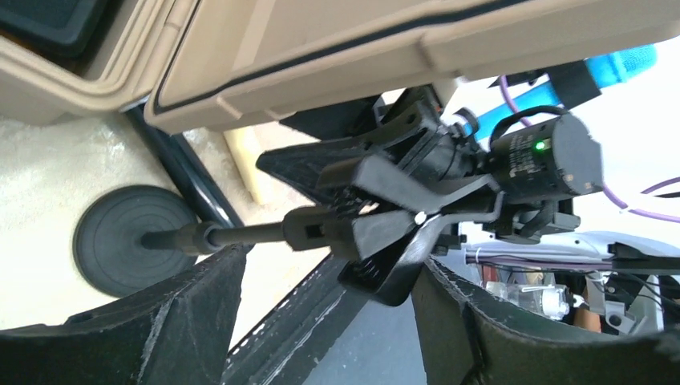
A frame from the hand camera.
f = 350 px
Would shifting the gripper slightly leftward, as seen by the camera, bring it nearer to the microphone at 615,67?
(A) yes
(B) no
(B) no
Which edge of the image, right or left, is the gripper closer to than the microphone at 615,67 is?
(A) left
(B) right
(A) left
